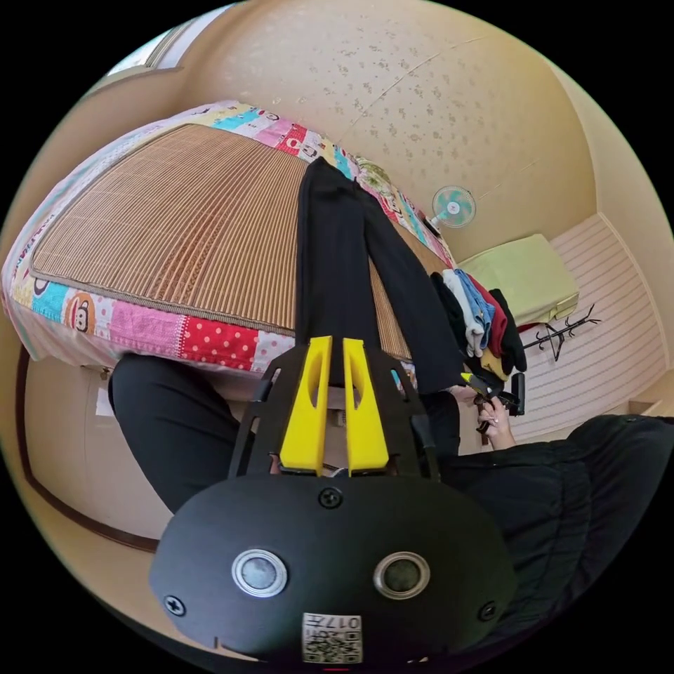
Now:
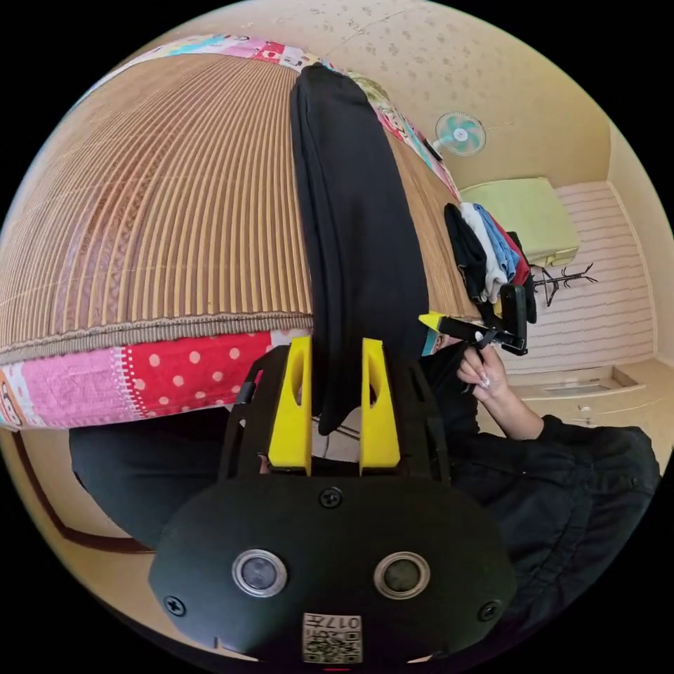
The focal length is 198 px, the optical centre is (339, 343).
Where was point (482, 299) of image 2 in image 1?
[468, 354]
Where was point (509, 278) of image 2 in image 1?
[486, 328]
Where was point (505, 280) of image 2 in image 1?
[482, 331]
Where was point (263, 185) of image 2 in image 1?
[271, 260]
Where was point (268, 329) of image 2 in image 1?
[258, 329]
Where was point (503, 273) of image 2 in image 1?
[478, 324]
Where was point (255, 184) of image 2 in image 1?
[266, 259]
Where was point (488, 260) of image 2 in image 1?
[465, 315]
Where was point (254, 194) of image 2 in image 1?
[265, 265]
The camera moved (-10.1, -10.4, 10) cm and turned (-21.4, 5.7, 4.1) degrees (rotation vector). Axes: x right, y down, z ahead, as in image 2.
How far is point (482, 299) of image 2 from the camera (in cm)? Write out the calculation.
In image 1: (468, 354)
Lens distortion: too large to triangulate
Depth ≈ 66.8 cm
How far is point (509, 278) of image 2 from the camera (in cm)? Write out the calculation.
In image 1: (486, 328)
Lens distortion: too large to triangulate
Depth ≈ 50.9 cm
